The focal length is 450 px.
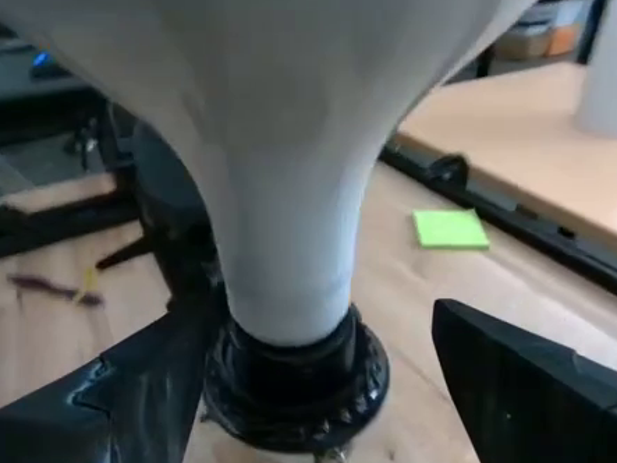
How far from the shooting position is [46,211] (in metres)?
0.592

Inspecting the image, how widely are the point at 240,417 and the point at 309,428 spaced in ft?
0.073

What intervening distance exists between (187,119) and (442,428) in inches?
12.81

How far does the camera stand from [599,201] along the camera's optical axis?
25.81 inches

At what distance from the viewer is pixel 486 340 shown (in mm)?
84

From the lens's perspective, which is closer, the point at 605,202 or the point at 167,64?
the point at 167,64

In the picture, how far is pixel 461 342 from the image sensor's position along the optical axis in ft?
0.306

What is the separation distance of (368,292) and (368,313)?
32mm

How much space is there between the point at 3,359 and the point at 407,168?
563mm

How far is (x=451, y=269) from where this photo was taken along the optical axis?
0.496 meters

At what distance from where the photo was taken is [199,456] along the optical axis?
316 mm

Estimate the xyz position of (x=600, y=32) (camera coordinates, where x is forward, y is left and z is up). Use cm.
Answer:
(84.4, -52.4, 35.7)

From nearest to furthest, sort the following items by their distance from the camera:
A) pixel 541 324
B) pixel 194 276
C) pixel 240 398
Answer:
pixel 240 398, pixel 194 276, pixel 541 324

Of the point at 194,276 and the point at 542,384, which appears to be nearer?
the point at 542,384

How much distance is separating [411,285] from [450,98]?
2.516 ft

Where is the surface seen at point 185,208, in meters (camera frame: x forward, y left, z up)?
(0.229, 0.063, 0.012)

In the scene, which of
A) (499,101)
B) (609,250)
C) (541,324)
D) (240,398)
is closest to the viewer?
(240,398)

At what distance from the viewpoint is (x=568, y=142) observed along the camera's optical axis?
2.761 ft

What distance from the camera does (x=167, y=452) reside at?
3.03 inches

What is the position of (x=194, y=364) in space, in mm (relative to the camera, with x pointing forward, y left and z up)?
(91, 23, -27)

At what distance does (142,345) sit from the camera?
0.076 meters

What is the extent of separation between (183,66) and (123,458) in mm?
60

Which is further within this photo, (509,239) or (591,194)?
(591,194)
